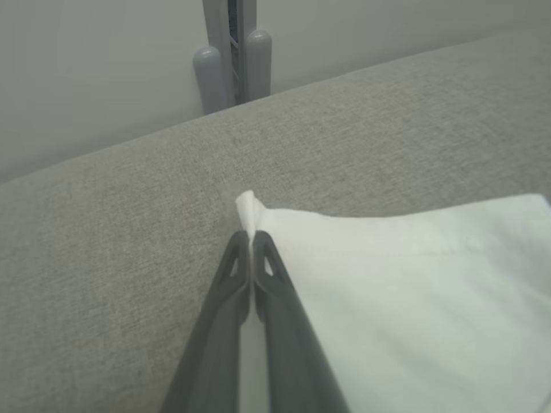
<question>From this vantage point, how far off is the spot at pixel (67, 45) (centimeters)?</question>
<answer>About 26.8 cm</answer>
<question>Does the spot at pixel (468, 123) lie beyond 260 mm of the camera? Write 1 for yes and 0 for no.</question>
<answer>0</answer>
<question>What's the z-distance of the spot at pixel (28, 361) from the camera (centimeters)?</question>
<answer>About 8.7 cm</answer>
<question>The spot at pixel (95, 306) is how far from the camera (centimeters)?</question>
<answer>About 9.9 cm</answer>
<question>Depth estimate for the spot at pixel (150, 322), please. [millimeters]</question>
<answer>About 97 mm</answer>
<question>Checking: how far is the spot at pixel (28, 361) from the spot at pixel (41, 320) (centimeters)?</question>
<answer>About 1.4 cm</answer>
